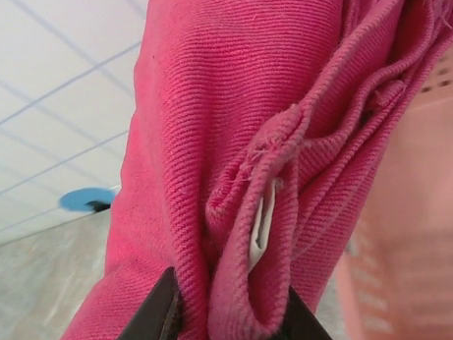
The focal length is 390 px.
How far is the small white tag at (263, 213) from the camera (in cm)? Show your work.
Real span ≈ 1.8 cm
Endpoints: (254, 266), (269, 184)
Apparent span = √((269 - 254)² + (266 - 184)²) = 83 px
Depth = focal length × real span / apparent span = 390 × 1.8 / 83 = 8.5 cm
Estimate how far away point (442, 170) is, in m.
0.302
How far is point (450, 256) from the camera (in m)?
0.278
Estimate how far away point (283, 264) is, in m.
0.077
